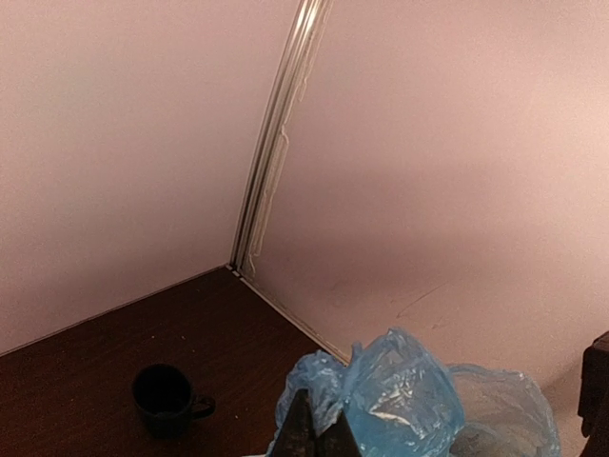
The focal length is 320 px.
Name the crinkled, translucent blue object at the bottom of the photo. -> A plastic bag
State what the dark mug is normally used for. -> It is normally used for drinking beverages such as coffee or tea.
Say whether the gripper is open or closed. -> Mostly closed
Guess how far the dark mug at pixel (x=166, y=402) is from the lens. Answer in centimeters. Return JSON. -> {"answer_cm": 41.8}
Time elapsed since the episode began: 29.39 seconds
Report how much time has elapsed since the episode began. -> 29.39 seconds have elapsed since the episode began.
